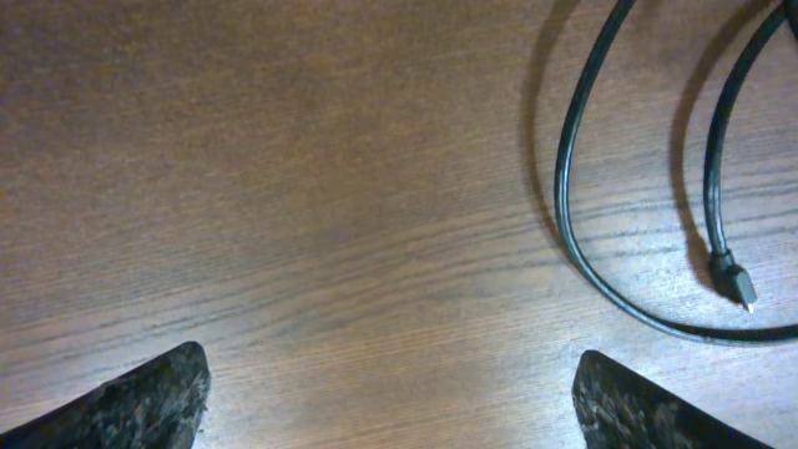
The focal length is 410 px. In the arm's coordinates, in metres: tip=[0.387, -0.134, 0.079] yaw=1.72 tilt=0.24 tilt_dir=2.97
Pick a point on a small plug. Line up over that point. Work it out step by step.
Small plug: pixel (732, 282)
Going straight down, the gripper lands at: (382, 256)
Offset right in the picture: about 0.170 m
Offset up in the picture: about -0.015 m
Picture right, in the arm's axes = (cos(yaw), sin(yaw)) = (cos(1.72), sin(1.72)) = (-0.149, 0.989)
Picture up, in the arm's axes = (-sin(yaw), cos(yaw)) = (-0.989, -0.149)
Move = offset right * picture right + offset up * picture up = 0.170 * (-0.149, 0.989) + (-0.015) * (-0.989, -0.149) = (-0.010, 0.170) m
New position = tip + move = (0.387, -0.134) + (-0.010, 0.170) = (0.377, 0.036) m
Length of the move = sqrt((-0.010)^2 + 0.170^2) = 0.170 m
Lined up before the move (within 0.02 m)? 0.170 >= 0.02, so no
